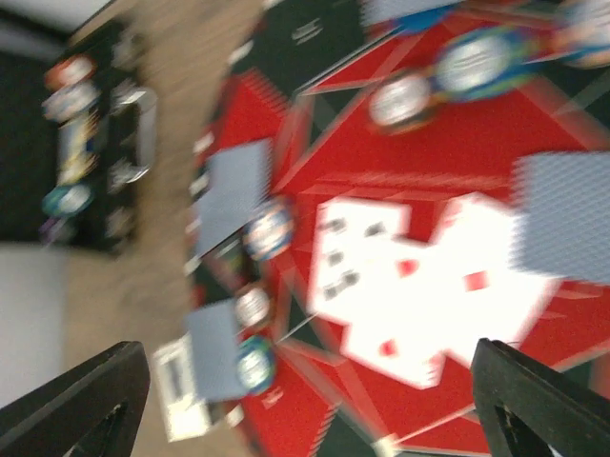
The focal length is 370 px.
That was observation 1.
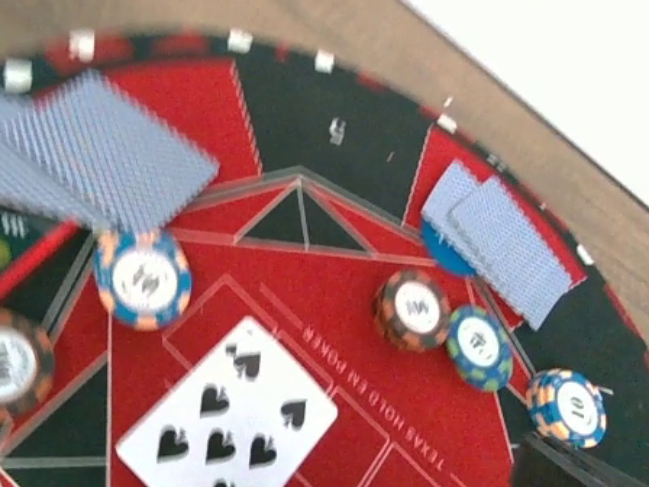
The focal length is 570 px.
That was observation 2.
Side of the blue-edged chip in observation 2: left.
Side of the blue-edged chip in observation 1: right.
